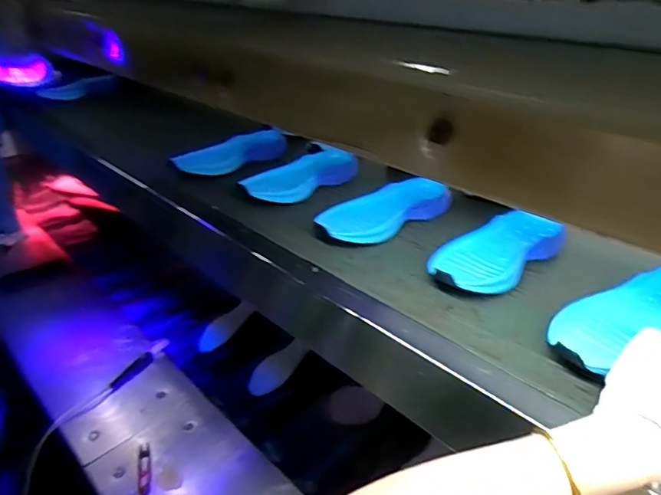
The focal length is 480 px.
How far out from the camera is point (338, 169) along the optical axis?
0.852 m

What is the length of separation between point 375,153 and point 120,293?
1474mm

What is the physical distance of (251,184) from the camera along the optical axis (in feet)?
2.564

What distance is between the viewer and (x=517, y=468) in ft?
1.132

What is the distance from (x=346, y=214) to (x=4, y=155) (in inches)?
45.47

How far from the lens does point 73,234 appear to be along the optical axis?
1.769 m

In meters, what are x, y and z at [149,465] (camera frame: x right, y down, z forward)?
(-0.321, 0.388, 0.850)

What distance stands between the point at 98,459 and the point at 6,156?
3.041 ft

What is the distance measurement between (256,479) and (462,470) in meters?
0.807

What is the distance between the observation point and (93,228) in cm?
185.2

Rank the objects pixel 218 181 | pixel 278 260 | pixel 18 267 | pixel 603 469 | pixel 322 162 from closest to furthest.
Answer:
pixel 603 469, pixel 322 162, pixel 218 181, pixel 278 260, pixel 18 267

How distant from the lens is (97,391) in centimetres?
100.9

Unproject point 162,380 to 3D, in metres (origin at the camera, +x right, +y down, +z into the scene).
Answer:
(-0.357, 0.282, 1.015)

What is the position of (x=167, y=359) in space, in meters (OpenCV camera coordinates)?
(-0.355, 0.245, 1.043)

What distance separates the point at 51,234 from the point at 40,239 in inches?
4.49

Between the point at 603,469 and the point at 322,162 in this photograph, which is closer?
the point at 603,469

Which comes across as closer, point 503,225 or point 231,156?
point 503,225

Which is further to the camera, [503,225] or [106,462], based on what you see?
[106,462]

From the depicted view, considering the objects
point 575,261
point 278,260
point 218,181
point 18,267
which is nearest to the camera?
point 575,261

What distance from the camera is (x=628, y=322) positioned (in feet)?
1.593

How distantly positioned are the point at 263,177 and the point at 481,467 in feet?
1.860

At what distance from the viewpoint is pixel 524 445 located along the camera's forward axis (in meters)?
0.353

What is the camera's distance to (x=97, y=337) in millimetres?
1573
